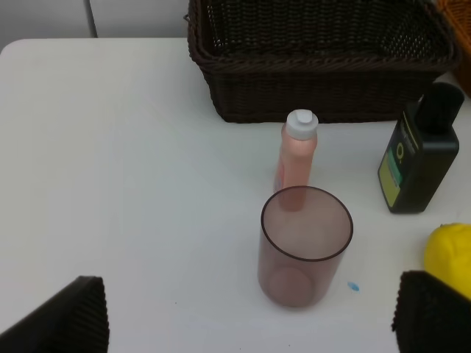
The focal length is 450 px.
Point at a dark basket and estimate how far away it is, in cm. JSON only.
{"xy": [317, 95], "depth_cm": 52.4}
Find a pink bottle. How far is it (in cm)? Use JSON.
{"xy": [297, 158], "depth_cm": 40.3}
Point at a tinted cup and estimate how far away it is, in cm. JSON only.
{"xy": [305, 247], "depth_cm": 37.6}
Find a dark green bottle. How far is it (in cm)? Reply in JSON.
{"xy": [419, 158], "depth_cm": 40.1}
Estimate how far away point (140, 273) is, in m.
0.424
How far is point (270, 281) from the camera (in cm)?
38.2
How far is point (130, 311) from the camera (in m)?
0.400
